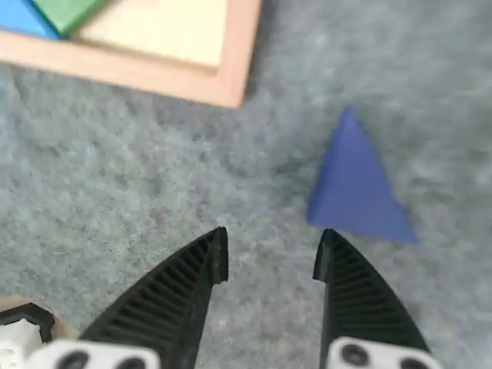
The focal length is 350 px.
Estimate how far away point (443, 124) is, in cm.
13.2
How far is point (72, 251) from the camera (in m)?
0.167
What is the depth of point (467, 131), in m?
0.133
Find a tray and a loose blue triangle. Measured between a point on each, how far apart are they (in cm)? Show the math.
Tray: pixel (231, 77), depth: about 12.3 cm
Loose blue triangle: pixel (354, 181), depth: about 13.9 cm
Gap in the image plane: about 6.1 cm
Depth gap = 13.9 - 12.3 = 1.6 cm
Straight-line distance = sqrt(gap in the image plane^2 + depth gap^2) = sqrt(6.1^2 + 1.6^2) = 6.3 cm
